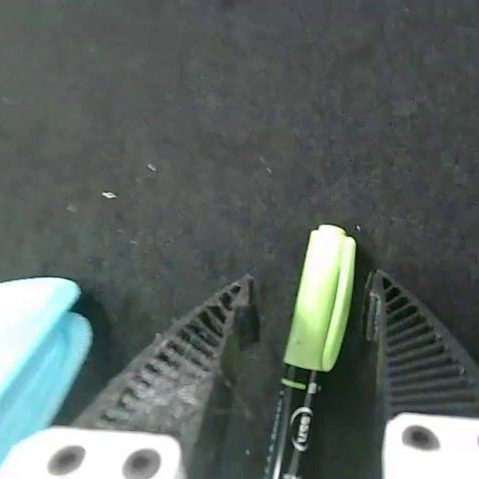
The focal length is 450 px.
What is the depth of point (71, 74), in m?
0.216
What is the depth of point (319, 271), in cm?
13.7
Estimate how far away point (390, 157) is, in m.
0.147
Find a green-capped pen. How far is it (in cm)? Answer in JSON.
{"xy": [323, 296], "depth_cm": 13.5}
